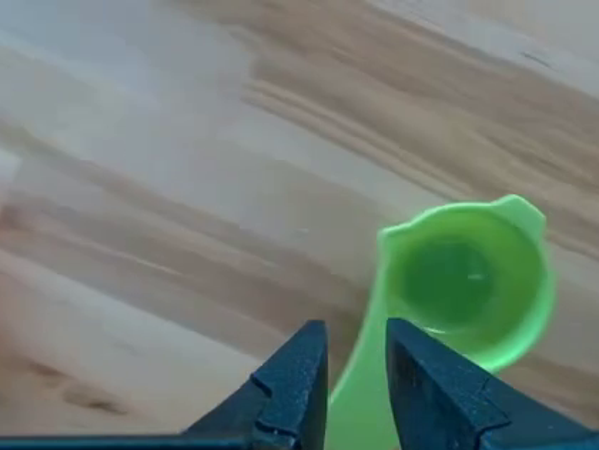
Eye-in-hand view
(1) I want to know the distance between the gripper fingertips and the green cup seen at (465, 286).
Solution: 96 mm
